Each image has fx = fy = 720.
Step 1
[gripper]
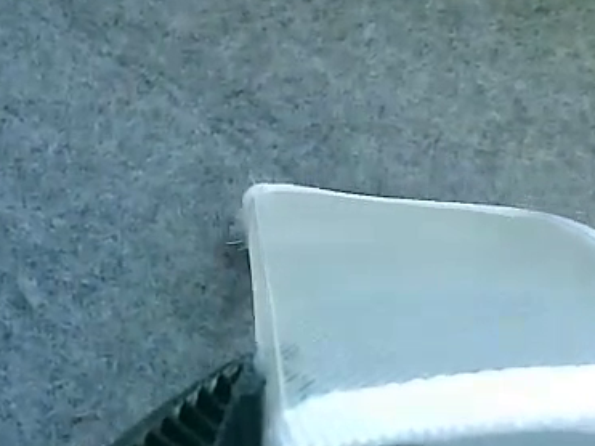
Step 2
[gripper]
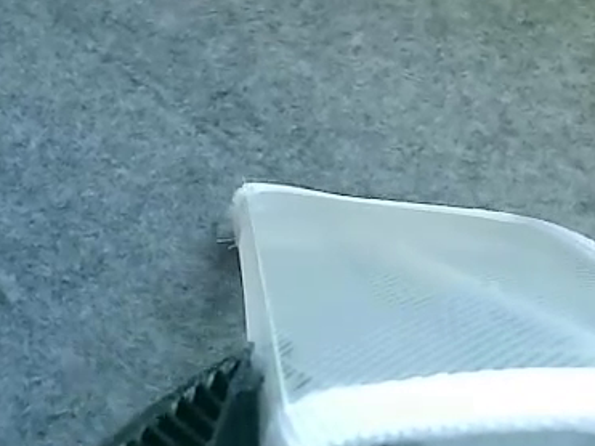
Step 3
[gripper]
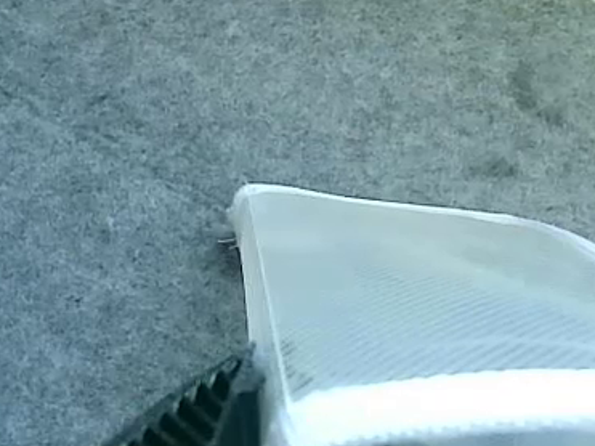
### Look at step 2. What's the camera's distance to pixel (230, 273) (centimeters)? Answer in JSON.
{"value_cm": 30}

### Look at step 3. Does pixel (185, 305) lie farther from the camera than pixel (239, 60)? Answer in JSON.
{"value": false}

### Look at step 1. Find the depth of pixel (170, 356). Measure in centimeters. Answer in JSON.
{"value_cm": 29}

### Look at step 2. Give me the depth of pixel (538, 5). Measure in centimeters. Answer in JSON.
{"value_cm": 37}

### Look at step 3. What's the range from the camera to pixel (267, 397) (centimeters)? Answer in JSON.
{"value_cm": 12}

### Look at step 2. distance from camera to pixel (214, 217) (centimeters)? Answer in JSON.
{"value_cm": 31}

